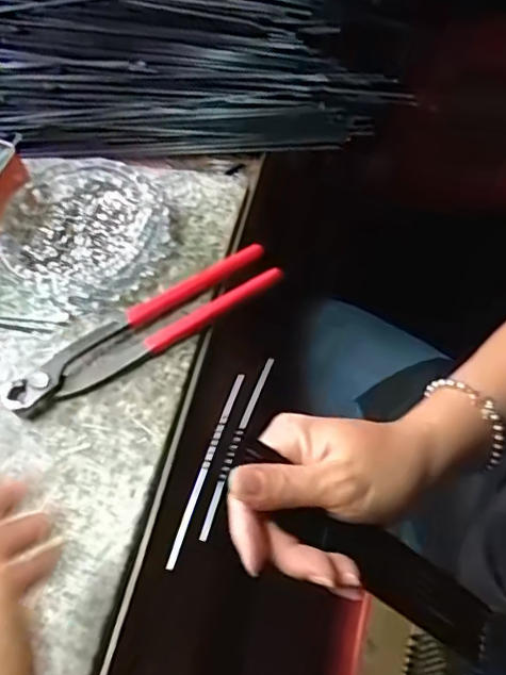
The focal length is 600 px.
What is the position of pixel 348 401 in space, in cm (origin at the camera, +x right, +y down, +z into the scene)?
(8.5, 5.8, 54.1)

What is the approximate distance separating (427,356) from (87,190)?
32.6cm

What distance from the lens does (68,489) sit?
1.194ft

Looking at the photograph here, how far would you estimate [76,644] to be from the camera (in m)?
0.320

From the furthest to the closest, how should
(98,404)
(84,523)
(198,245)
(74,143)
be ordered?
(74,143) → (198,245) → (98,404) → (84,523)

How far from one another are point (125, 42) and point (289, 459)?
0.440 metres

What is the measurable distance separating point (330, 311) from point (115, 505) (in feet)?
0.981

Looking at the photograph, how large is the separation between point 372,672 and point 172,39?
24.06 inches

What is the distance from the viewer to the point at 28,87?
54.8cm

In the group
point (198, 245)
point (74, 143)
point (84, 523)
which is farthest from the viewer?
point (74, 143)

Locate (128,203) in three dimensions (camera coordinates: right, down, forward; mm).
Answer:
(-95, -100, 457)

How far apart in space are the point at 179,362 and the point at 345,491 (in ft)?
0.538

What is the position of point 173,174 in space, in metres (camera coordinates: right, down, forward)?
(-0.066, -0.133, 0.497)

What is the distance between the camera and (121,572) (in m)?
0.340

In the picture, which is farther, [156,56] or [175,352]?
[156,56]

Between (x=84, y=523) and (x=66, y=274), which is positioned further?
(x=66, y=274)

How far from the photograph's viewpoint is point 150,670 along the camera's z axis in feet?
2.420

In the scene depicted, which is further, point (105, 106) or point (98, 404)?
point (105, 106)

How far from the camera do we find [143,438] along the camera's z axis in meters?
0.377

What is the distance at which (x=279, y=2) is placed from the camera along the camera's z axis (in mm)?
553

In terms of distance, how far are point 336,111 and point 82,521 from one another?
0.366m

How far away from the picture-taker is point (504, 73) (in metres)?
1.084

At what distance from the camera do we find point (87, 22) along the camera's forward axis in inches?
22.65
